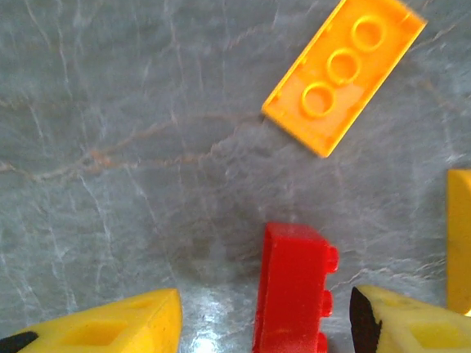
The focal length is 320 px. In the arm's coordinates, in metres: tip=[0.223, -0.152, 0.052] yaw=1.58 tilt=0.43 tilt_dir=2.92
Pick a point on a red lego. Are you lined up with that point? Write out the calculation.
Red lego: at (289, 343)
Going straight down, the gripper lands at: (256, 280)
Gap right in the image ≈ 0.011 m
Gap up in the image ≈ -0.019 m
Image right, in the arm's axes = (cos(yaw), sin(yaw)) = (cos(1.58), sin(1.58)) = (-0.009, 1.000)
Image up, in the arm's axes = (-sin(yaw), cos(yaw)) = (-1.000, -0.009)
Move = gap right × image right + gap up × image up = 0.011 × (-0.009, 1.000) + (-0.019) × (-1.000, -0.009) = (0.019, 0.011) m
Goal = tip + move = (0.223, -0.152) + (0.019, 0.011) = (0.242, -0.141) m
Length of the move = √(0.019² + 0.011²) = 0.022 m
Lined up (within 0.02 m)? 0.022 ≥ 0.02, so no
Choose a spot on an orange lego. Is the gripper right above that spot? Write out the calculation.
Orange lego: at (370, 30)
Going straight down, the gripper lands at: (256, 280)
Gap right in the image ≈ 0.047 m
Gap up in the image ≈ 0.093 m
Image right, in the arm's axes = (cos(yaw), sin(yaw)) = (cos(1.58), sin(1.58)) = (-0.009, 1.000)
Image up, in the arm's axes = (-sin(yaw), cos(yaw)) = (-1.000, -0.009)
Move = gap right × image right + gap up × image up = 0.047 × (-0.009, 1.000) + 0.093 × (-1.000, -0.009) = (-0.093, 0.046) m
Goal = tip + move = (0.223, -0.152) + (-0.093, 0.046) = (0.130, -0.106) m
Length of the move = √((-0.093)² + 0.046²) = 0.104 m
Lined up (within 0.02 m)? 0.104 ≥ 0.02, so no
